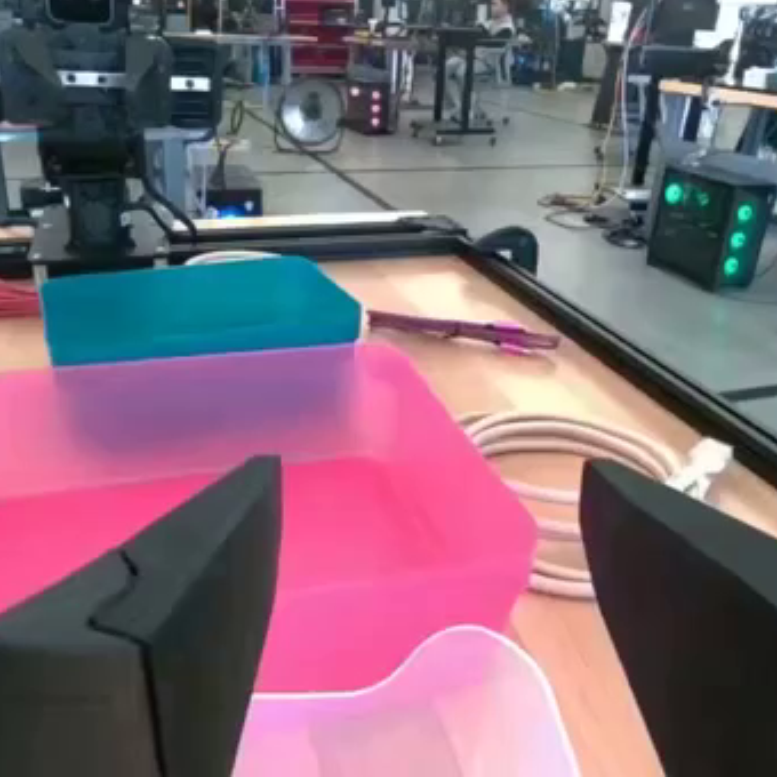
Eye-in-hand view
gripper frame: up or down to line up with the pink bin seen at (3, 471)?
down
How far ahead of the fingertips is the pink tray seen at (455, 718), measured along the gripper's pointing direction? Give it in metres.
around 0.110 m
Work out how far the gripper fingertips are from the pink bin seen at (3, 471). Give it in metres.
around 0.340 m
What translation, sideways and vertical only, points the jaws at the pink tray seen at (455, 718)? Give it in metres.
right 0.021 m and down 0.161 m
